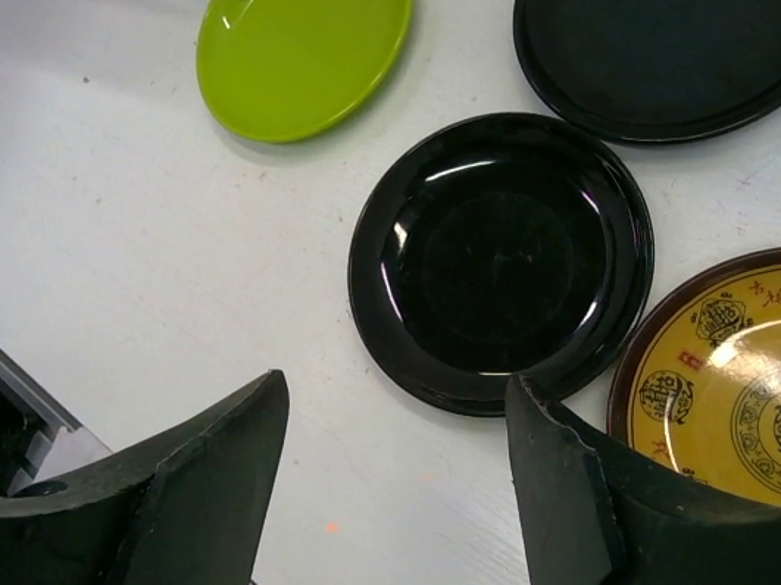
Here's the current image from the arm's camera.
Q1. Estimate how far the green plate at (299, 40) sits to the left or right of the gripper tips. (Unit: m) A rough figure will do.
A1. About 0.07 m to the left.

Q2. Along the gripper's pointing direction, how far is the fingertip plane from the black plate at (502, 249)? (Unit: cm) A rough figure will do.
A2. 13 cm.

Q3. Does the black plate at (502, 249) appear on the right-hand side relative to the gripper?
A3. yes

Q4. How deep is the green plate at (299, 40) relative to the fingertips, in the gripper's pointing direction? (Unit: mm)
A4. Still 283 mm.

